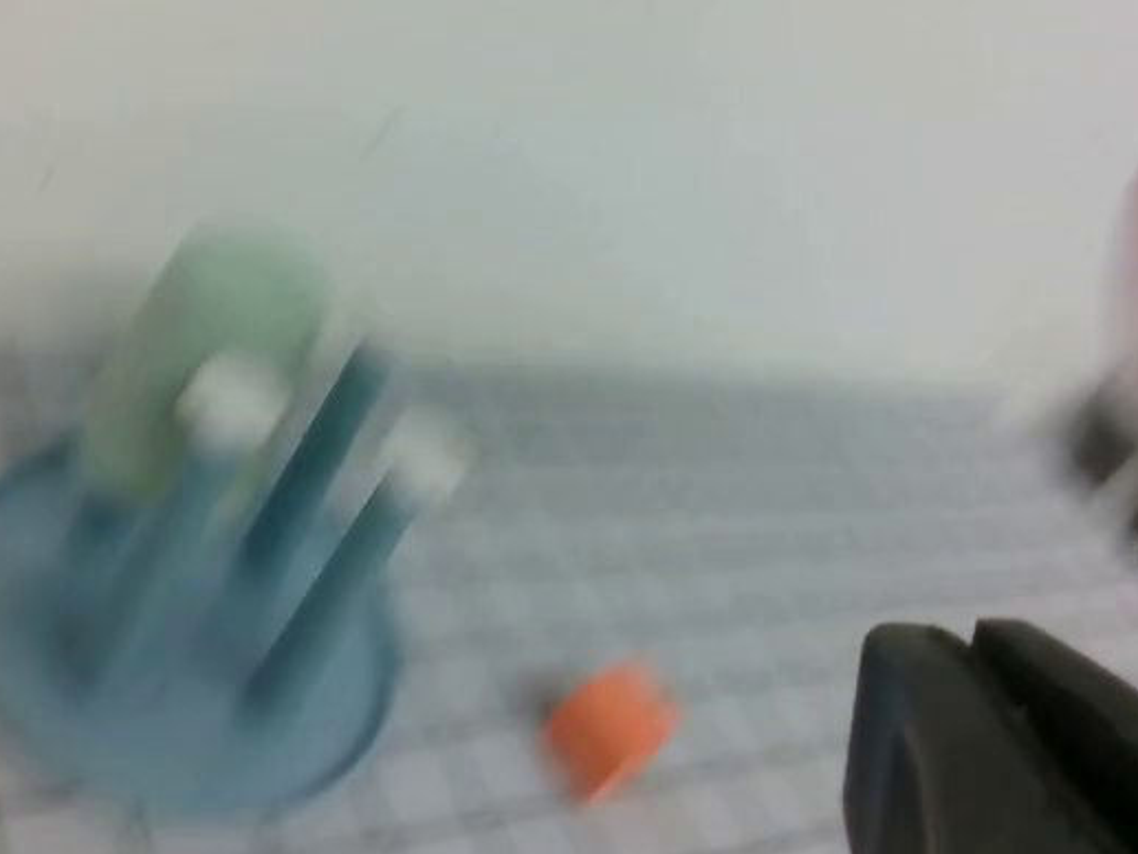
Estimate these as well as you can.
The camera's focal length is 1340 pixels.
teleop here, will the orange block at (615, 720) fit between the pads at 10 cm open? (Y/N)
Y
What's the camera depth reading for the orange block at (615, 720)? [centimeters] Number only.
61.7
